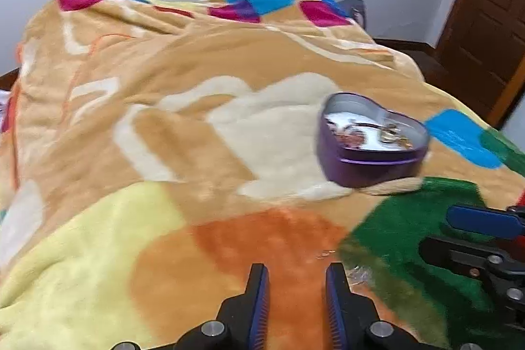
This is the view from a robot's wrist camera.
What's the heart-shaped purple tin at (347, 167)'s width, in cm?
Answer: Around 9.0 cm
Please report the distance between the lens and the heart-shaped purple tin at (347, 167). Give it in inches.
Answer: Around 8.3 in
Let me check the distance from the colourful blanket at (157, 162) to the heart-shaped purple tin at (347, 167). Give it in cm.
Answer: Around 13.9 cm
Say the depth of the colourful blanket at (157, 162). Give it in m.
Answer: Around 0.200 m
